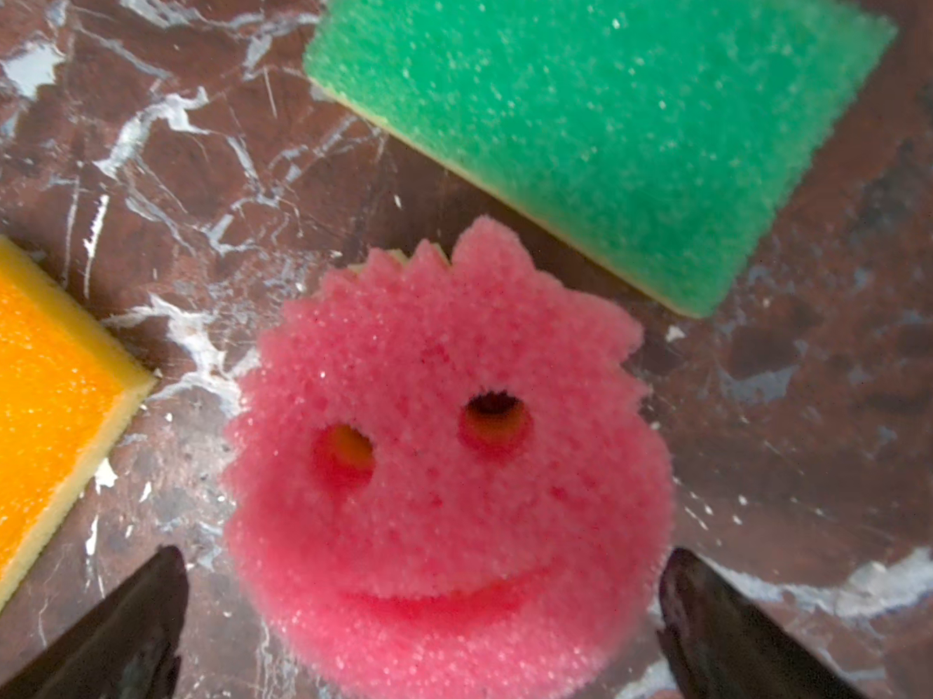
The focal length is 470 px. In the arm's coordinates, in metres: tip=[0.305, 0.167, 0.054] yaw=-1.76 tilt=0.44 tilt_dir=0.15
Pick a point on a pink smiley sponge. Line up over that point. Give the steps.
Pink smiley sponge: pixel (446, 457)
Spot straight below the gripper: (428, 544)
Gap right in the image ≈ 0.003 m
Gap up in the image ≈ 0.019 m
Image right, in the arm's axes = (cos(yaw), sin(yaw)) = (cos(-1.76), sin(-1.76)) = (-0.188, -0.982)
Image up, in the arm's axes = (-sin(yaw), cos(yaw)) = (0.982, -0.188)
Move = gap right × image right + gap up × image up = 0.003 × (-0.188, -0.982) + 0.019 × (0.982, -0.188) = (0.018, -0.007) m
Target = tip + move = (0.305, 0.167) + (0.018, -0.007) = (0.323, 0.160) m
Length of the move = √(0.018² + (-0.007)²) = 0.019 m
Lined up to begin with (within 0.02 m)? 0.019 < 0.02, so yes
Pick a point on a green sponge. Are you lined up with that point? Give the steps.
Green sponge: pixel (591, 72)
Spot straight below the gripper: (428, 544)
Gap right in the image ≈ 0.034 m
Gap up in the image ≈ 0.099 m
Image right, in the arm's axes = (cos(yaw), sin(yaw)) = (cos(-1.76), sin(-1.76)) = (-0.188, -0.982)
Image up, in the arm's axes = (-sin(yaw), cos(yaw)) = (0.982, -0.188)
Move = gap right × image right + gap up × image up = 0.034 × (-0.188, -0.982) + 0.099 × (0.982, -0.188) = (0.091, -0.052) m
Target = tip + move = (0.305, 0.167) + (0.091, -0.052) = (0.396, 0.115) m
Length of the move = √(0.091² + (-0.052)²) = 0.105 m
Lined up (within 0.02 m)? 0.105 ≥ 0.02, so no
